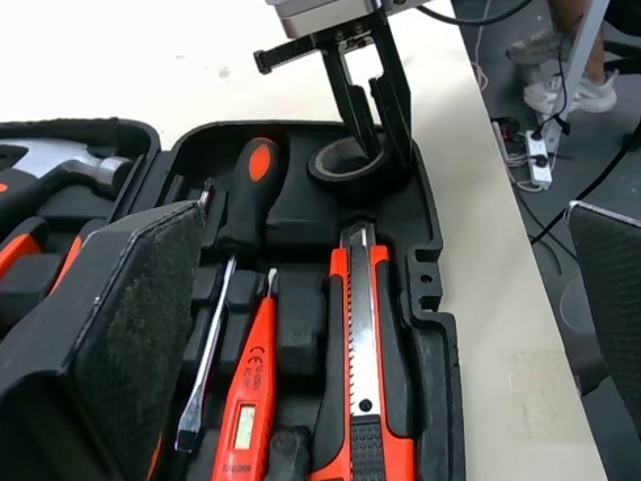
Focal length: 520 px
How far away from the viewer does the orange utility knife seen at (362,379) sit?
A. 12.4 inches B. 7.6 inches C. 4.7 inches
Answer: B. 7.6 inches
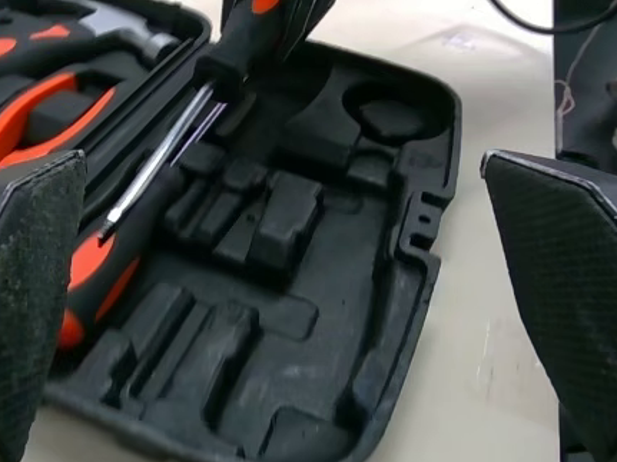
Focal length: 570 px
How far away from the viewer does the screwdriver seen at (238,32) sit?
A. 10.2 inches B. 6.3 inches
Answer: A. 10.2 inches
